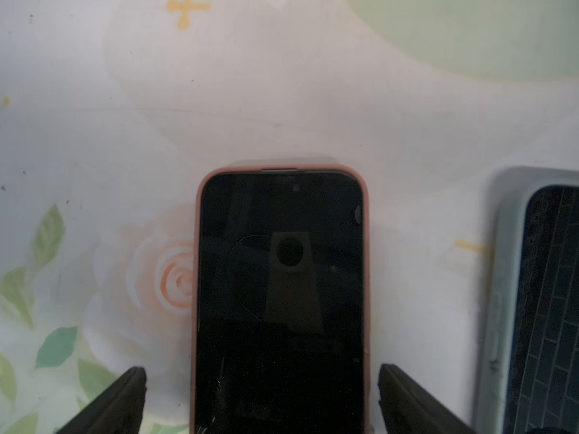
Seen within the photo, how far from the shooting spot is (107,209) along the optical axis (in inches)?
4.39

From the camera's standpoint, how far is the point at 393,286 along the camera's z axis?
109mm

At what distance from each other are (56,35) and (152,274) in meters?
0.13

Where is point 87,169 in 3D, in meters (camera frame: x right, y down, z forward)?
(-0.103, -0.023, 0.114)

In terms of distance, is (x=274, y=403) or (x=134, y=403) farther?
(x=274, y=403)

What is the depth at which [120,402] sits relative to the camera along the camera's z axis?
0.07 meters

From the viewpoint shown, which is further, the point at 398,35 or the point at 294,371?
the point at 398,35

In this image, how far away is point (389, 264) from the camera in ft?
0.36

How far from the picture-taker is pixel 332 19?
0.12m

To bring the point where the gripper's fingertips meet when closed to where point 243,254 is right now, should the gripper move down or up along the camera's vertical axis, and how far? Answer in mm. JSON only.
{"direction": "up", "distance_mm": 40}

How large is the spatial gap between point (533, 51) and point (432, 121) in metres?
0.05

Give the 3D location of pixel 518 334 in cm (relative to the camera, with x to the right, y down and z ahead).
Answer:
(8.4, 4.1, 9.8)

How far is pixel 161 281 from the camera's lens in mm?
108

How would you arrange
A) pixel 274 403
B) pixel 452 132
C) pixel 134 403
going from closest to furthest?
1. pixel 134 403
2. pixel 274 403
3. pixel 452 132

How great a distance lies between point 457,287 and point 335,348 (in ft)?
0.18

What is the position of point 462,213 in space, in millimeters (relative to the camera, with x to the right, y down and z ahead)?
(72, -1, 113)

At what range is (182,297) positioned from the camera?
0.352 ft

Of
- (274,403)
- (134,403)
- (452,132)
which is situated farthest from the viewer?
(452,132)

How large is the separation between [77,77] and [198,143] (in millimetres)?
75

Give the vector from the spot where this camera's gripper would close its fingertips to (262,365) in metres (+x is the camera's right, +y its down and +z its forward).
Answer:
(-0.001, 0.002, 0.007)

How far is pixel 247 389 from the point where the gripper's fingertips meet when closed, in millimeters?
15

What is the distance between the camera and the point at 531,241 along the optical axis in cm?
10.5

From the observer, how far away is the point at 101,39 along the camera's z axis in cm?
12.2

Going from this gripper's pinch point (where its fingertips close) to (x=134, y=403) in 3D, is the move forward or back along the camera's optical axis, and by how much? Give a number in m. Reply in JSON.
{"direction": "back", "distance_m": 0.018}

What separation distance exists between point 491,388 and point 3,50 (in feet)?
0.91

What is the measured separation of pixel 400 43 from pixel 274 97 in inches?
2.38
